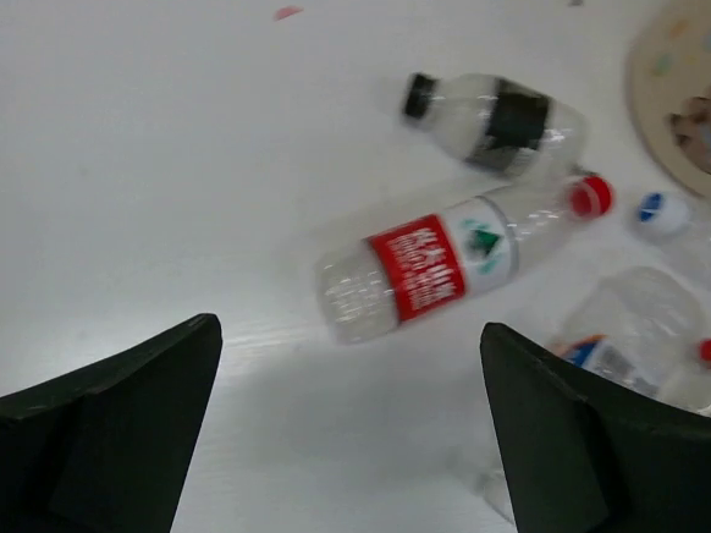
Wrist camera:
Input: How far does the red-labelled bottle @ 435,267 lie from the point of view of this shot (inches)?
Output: 11.7 in.
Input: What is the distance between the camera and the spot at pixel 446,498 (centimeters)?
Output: 32.4 cm.
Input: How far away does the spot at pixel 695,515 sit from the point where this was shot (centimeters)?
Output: 5.5 cm.
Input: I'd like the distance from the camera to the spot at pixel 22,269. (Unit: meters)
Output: 0.316 m.
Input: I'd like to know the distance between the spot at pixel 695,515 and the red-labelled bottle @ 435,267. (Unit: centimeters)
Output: 24.5 cm.
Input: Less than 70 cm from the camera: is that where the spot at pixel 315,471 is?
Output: Yep.
